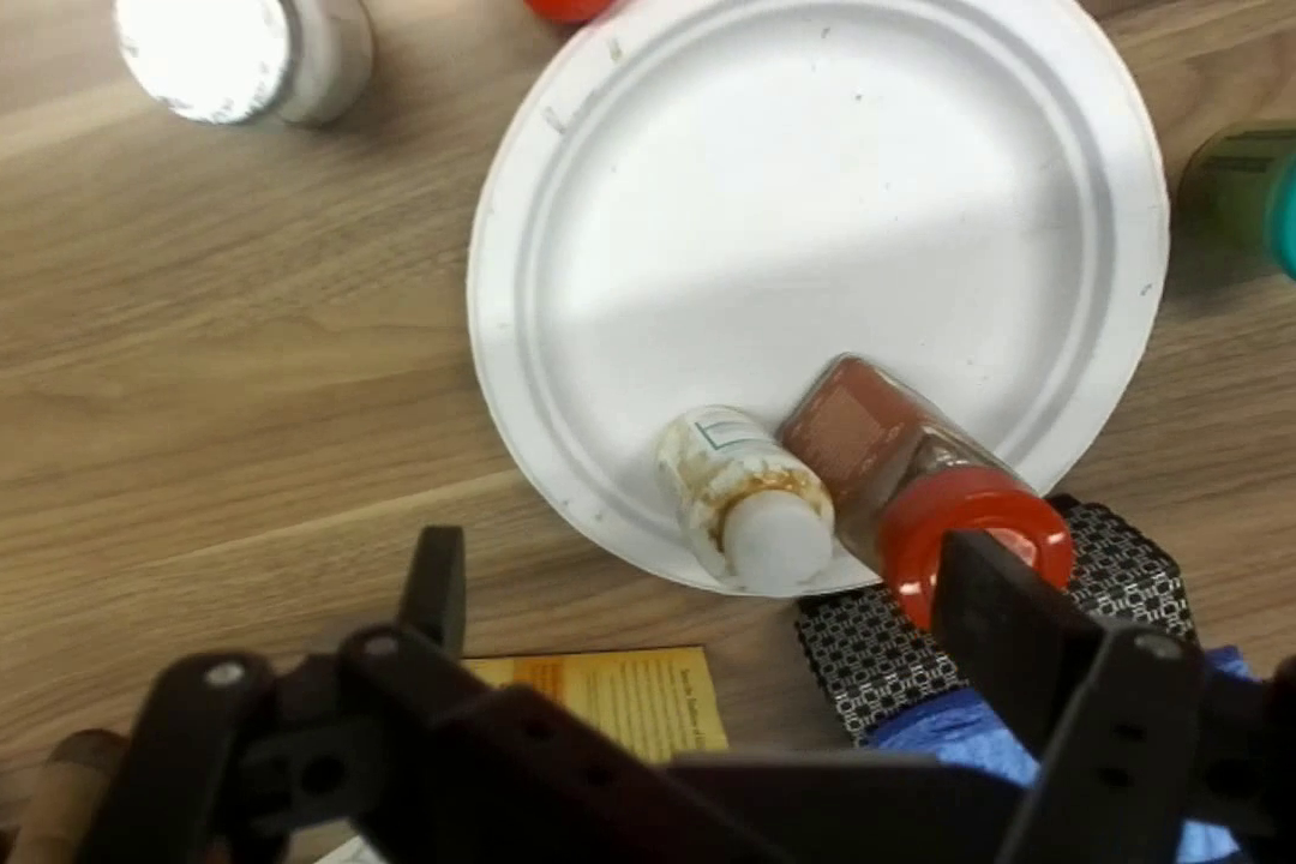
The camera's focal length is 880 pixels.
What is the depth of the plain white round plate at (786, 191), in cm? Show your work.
True span ≈ 21.9 cm
Edges: (467, 297), (1161, 297)
Span in the image = 1161 - 467 = 694 px
Distance from the camera = focal length * true span / span in the image = 880 * 21.9 / 694 = 27.8 cm
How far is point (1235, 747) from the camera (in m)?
0.111
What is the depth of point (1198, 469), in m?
0.321
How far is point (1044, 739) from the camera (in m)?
0.128
